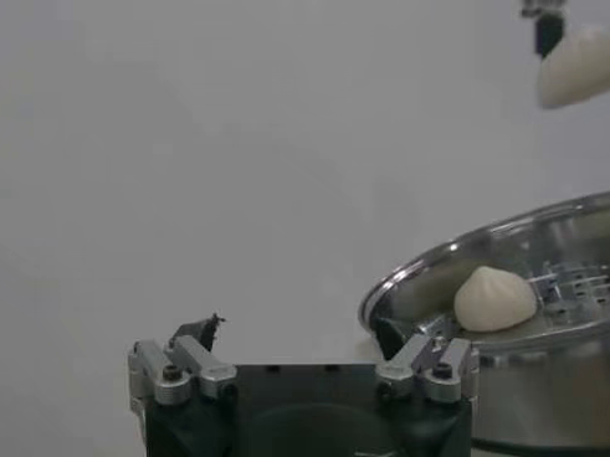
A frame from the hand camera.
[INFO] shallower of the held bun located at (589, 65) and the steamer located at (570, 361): The steamer
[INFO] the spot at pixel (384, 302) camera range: 41.1 cm
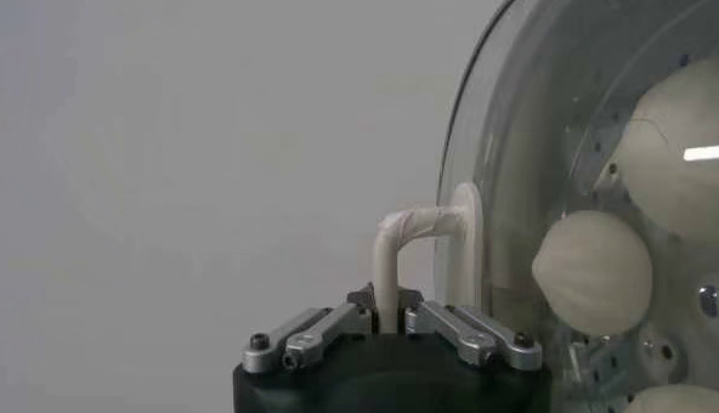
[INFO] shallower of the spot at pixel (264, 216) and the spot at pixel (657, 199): The spot at pixel (657, 199)
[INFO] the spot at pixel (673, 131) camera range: 14.3 cm
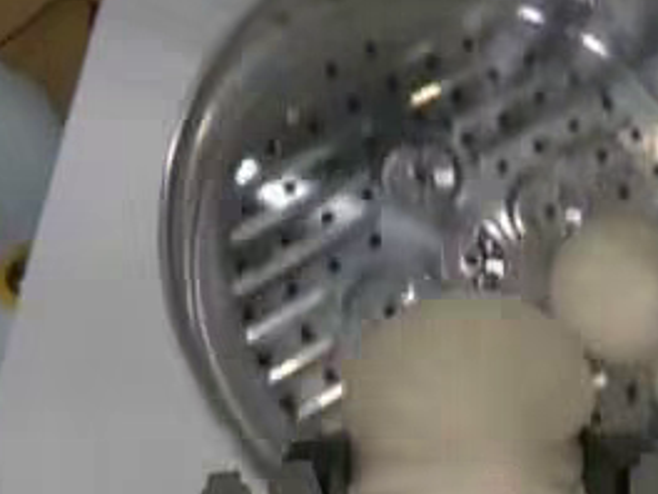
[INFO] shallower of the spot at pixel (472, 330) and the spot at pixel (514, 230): The spot at pixel (472, 330)
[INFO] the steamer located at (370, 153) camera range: 43.5 cm
